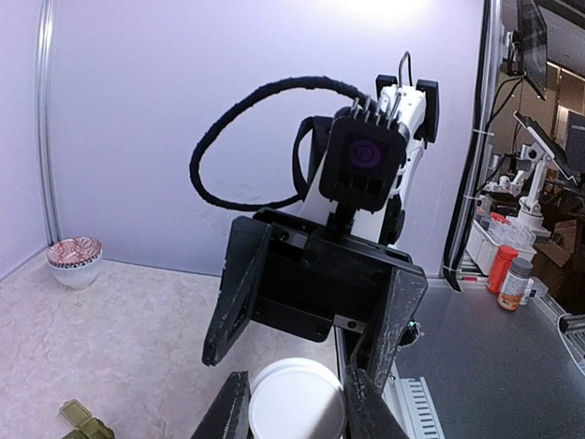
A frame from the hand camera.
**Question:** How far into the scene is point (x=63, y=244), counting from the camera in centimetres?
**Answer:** Point (x=63, y=244) sits about 57.2 centimeters away.

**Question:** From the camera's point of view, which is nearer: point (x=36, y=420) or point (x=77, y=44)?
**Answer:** Should be point (x=36, y=420).

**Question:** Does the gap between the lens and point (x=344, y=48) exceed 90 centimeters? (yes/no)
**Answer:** no

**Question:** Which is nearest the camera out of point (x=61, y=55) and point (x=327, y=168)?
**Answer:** It looks like point (x=327, y=168) is nearer.

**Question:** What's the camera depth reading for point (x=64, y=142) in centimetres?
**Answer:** Its depth is about 66.9 centimeters.

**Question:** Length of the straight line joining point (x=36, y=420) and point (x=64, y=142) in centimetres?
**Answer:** My estimate is 64.4 centimeters.

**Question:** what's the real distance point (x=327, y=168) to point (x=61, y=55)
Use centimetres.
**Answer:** It's about 81.4 centimeters.

